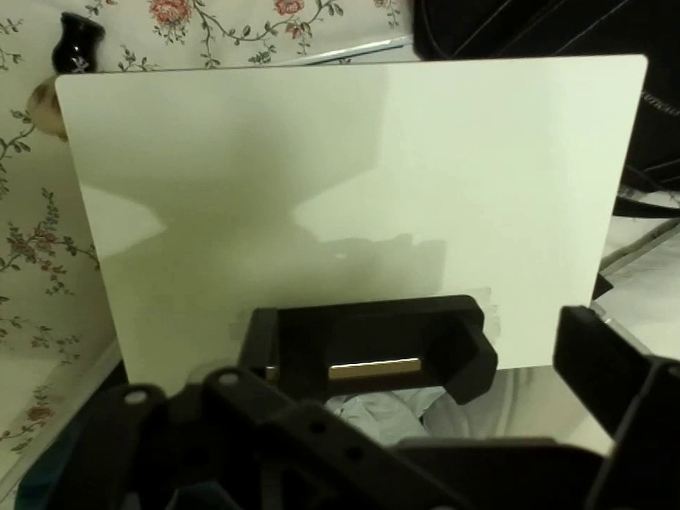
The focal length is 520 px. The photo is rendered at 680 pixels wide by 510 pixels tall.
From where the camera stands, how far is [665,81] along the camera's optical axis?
404mm

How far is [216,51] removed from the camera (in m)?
0.489

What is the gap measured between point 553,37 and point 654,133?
149mm

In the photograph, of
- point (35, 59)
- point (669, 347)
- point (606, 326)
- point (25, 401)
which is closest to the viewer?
point (606, 326)

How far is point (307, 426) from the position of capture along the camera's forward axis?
0.091 m

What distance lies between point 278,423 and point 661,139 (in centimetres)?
49.9

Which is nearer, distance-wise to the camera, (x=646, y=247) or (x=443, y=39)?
(x=443, y=39)

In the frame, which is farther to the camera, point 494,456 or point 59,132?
point 59,132

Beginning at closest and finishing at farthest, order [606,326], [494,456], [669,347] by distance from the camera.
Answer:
[494,456]
[606,326]
[669,347]

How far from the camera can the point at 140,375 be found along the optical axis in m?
0.198

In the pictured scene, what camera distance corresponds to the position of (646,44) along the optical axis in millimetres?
372

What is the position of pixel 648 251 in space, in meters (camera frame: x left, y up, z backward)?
(-0.332, 0.003, -0.572)

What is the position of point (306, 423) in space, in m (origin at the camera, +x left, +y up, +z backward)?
(0.006, -0.030, -0.092)

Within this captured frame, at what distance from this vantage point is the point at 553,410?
1.685 ft

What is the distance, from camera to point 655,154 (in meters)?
0.493

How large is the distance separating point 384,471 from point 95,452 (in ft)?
0.168

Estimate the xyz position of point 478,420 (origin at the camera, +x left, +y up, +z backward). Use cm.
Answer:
(-14.1, -16.9, -53.5)

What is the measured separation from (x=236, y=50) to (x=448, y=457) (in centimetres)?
47.5

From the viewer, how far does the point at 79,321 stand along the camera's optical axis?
58.6cm

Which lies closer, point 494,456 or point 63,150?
point 494,456

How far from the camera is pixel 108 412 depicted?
0.101 meters

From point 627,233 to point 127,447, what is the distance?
615 millimetres

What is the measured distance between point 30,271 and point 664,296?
26.29 inches
